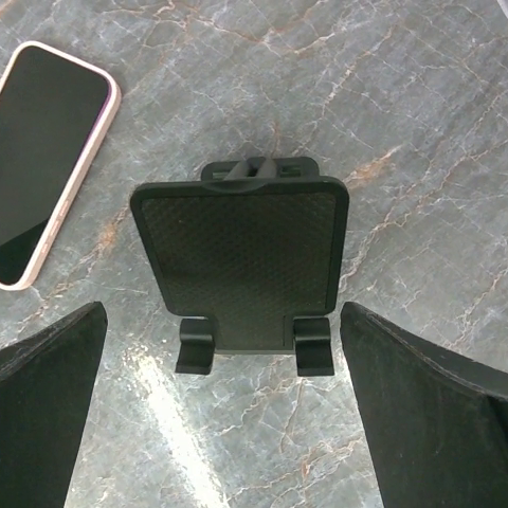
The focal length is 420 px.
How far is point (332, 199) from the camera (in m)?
0.123
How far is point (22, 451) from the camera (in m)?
0.089
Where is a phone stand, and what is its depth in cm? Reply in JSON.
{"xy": [242, 242], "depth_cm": 13.8}
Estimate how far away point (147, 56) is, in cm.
26.3
